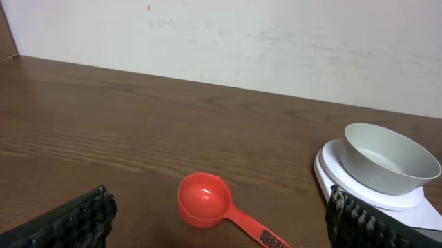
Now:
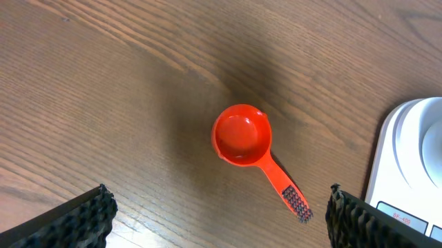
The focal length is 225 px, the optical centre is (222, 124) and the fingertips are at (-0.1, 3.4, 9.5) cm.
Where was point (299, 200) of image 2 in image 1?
[279, 243]
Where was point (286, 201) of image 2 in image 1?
[268, 246]
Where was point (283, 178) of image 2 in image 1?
[255, 224]
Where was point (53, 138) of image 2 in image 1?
out of view
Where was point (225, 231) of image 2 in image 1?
out of view
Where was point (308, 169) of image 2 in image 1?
[275, 217]
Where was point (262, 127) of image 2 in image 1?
[219, 186]
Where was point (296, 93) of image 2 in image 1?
[240, 166]
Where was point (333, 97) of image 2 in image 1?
[269, 163]
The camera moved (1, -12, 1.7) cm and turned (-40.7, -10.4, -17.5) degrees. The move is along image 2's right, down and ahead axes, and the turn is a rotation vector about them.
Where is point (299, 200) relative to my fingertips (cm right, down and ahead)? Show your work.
In image 1: (279, 243)
Lens distortion: small
Corrected for the turn = (279, 243) rotated by (40.7, 10.4, 17.5) degrees = (303, 93)
Disparity in y = 93 − 200 = -107 px
Pixels from centre = 93 − 124 = -31 px
Depth = (focal length × move down − pixels from centre × move ahead) ÷ disparity = (225 × (-12) − (-31) × 1.7) ÷ (-107) = (-2700 − (-52.7)) ÷ (-107) = -2647.3 ÷ (-107) = 24.7 cm
Right of the camera = (x − centre x) × depth ÷ focal length = (299 − 222) × 24.7 ÷ 225 = 8.5 cm
Down from the camera = (y − centre y) × depth ÷ focal length = (200 − 124) × 24.7 ÷ 225 = 8.3 cm
From the fingertips = (right, down, depth) − fingertips = (8.5, 8.3, 24.7) − (-0.1, 3.4, 9.5) = (8.6, 4.9, 15.2) cm
Is that point where the fingertips would close? no
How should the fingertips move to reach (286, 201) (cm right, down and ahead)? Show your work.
In image 1: (268, 246)
Lens distortion: small
Corrected for the turn = (268, 246) rotated by (40.7, 10.4, 17.5) degrees = (293, 92)
Disparity in y = 92 − 201 = -109 px
Pixels from centre = 92 − 124 = -32 px
Depth = (focal length × move down − pixels from centre × move ahead) ÷ disparity = (225 × (-12) − (-32) × 1.7) ÷ (-109) = (-2700 − (-54.4)) ÷ (-109) = -2645.6 ÷ (-109) = 24.3 cm
Right of the camera = (x − centre x) × depth ÷ focal length = (286 − 222) × 24.3 ÷ 225 = 6.9 cm
Down from the camera = (y − centre y) × depth ÷ focal length = (201 − 124) × 24.3 ÷ 225 = 8.3 cm
From the fingertips = (right, down, depth) − fingertips = (6.9, 8.3, 24.3) − (-0.1, 3.4, 9.5) = (7.0, 4.9, 14.8) cm
Is that point where the fingertips would close? no
